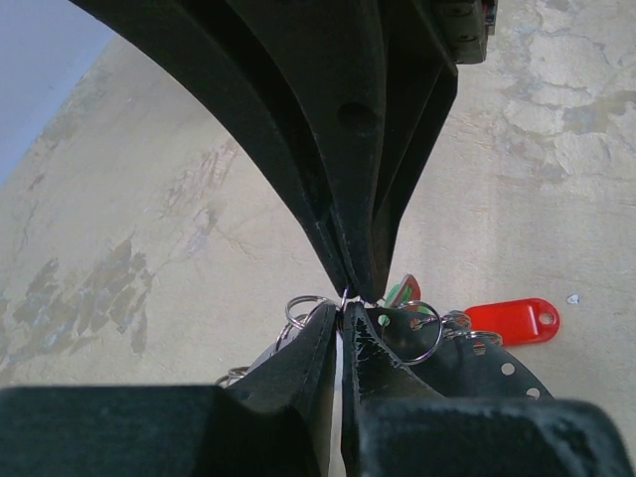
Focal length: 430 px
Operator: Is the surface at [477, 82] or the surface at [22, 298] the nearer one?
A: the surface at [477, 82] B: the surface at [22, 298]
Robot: A
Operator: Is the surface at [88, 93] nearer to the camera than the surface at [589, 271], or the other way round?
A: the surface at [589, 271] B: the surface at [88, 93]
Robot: A
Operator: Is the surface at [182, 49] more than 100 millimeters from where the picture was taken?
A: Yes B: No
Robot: B
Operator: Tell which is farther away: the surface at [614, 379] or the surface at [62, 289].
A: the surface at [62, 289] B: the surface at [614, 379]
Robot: A
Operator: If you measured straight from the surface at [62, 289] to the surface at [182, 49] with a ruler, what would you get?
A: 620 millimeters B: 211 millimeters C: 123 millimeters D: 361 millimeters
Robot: D
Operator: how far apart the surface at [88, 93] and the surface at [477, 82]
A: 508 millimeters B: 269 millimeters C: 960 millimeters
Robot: A
